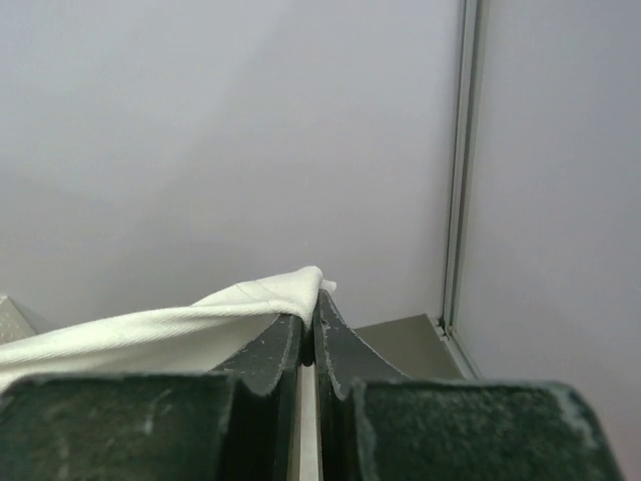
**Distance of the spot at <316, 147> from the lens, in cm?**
Around 65.7 cm.

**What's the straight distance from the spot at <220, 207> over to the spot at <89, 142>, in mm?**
It comes to 221 mm.

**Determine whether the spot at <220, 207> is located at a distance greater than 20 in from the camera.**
yes

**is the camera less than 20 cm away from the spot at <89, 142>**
no

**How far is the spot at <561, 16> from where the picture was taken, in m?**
The depth is 0.429 m.

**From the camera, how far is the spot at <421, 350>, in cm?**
Maybe 83.9 cm.

